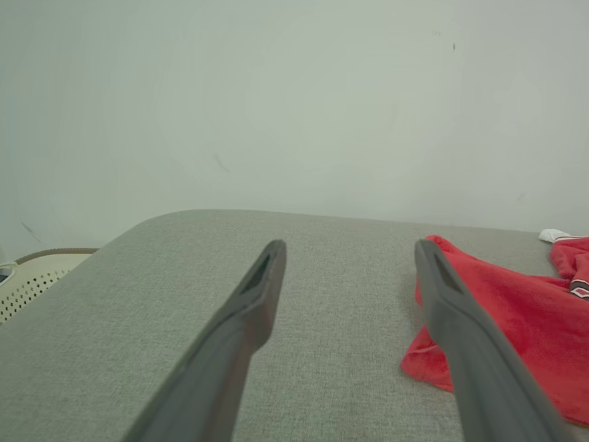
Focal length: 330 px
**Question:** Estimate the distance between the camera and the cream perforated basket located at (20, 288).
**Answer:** About 70.0 cm

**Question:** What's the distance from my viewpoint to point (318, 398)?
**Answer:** About 20.0 cm

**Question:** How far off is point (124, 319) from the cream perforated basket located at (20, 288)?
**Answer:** About 58.7 cm

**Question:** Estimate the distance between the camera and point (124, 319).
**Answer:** About 27.6 cm

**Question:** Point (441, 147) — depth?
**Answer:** About 51.9 cm

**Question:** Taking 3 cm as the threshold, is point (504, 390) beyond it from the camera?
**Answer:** Yes

